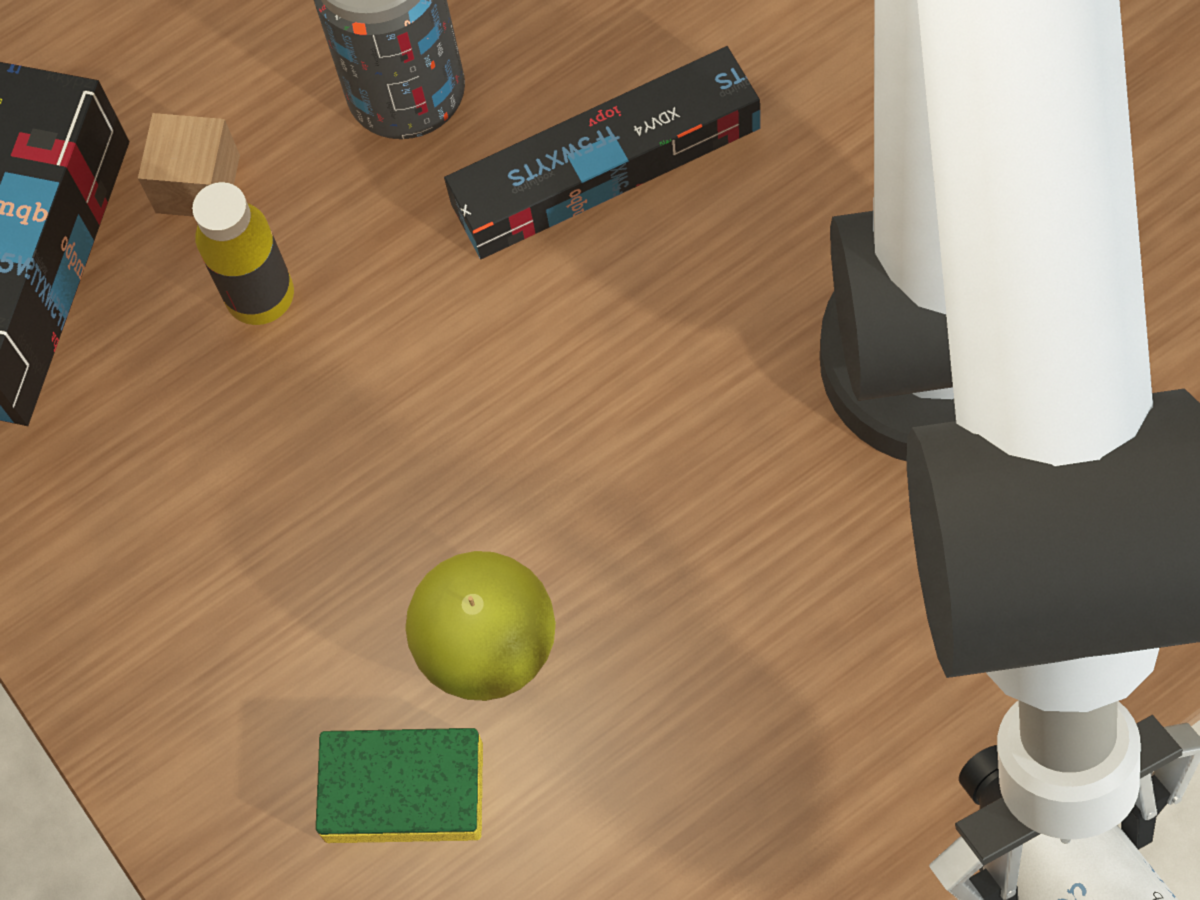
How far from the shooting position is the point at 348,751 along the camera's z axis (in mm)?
1304

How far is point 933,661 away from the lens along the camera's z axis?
1329 millimetres

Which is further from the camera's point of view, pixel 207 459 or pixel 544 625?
pixel 207 459

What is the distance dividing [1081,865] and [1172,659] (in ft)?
0.74

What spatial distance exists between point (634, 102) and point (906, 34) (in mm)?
350

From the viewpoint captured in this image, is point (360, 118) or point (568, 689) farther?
point (360, 118)

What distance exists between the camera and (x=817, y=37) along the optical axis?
4.867 feet

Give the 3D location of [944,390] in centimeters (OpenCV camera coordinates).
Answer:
(19.2, -3.3, 133.9)

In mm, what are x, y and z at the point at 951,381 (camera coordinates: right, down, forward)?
(190, -37, 1298)

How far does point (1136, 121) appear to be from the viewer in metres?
1.45

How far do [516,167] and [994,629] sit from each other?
0.59 metres

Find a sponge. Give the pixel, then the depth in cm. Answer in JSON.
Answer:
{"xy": [399, 785], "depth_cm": 129.5}

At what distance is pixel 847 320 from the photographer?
4.296 feet

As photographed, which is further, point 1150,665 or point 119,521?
point 119,521

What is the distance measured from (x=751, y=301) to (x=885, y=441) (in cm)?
12.7

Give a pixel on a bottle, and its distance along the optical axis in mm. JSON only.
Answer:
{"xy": [241, 255], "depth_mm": 1359}

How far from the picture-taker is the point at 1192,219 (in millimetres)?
1420

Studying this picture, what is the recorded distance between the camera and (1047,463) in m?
0.92

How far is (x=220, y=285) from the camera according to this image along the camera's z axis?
54.87 inches
